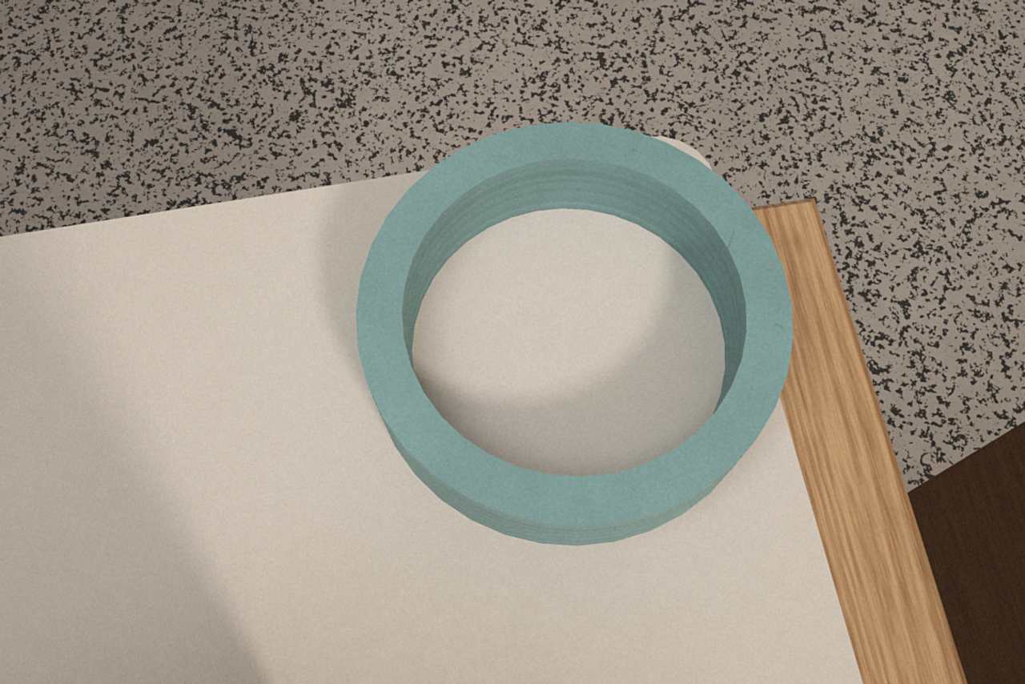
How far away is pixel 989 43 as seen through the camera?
138.4 centimetres

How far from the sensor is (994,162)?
1.315 metres

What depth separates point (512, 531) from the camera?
220 mm

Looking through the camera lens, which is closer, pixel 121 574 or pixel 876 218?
pixel 121 574

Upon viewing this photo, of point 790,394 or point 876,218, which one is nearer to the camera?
point 790,394

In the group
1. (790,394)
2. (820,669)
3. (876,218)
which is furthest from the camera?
(876,218)

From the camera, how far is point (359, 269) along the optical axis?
25.1 cm

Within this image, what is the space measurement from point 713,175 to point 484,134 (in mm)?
1128

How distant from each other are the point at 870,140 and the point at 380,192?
1.206 metres

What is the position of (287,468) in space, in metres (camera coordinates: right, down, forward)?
(-0.052, 0.029, 0.232)

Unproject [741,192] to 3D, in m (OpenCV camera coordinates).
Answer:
(0.298, -0.194, 1.299)

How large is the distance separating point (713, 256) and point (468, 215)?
0.059 meters

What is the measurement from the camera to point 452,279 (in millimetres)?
249

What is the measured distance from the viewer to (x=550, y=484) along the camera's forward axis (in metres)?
0.206

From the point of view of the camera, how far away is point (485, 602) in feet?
0.725

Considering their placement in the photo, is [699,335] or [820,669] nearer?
[820,669]

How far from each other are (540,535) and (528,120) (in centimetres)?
117.3

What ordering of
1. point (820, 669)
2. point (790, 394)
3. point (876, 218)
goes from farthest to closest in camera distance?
point (876, 218) → point (790, 394) → point (820, 669)

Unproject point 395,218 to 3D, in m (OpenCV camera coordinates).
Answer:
(-0.027, -0.028, 0.229)

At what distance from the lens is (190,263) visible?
0.251m

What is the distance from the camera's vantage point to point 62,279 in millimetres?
250

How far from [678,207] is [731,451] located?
0.061 m

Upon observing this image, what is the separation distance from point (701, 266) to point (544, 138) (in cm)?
5.0
